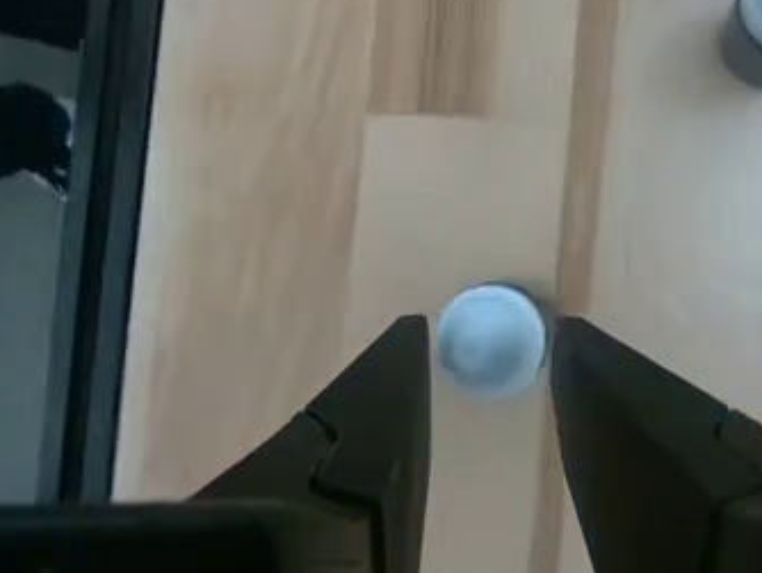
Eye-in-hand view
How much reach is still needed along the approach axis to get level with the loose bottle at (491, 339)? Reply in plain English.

The gripper's remaining advance to be level with the loose bottle at (491, 339) is 0.7 inches.

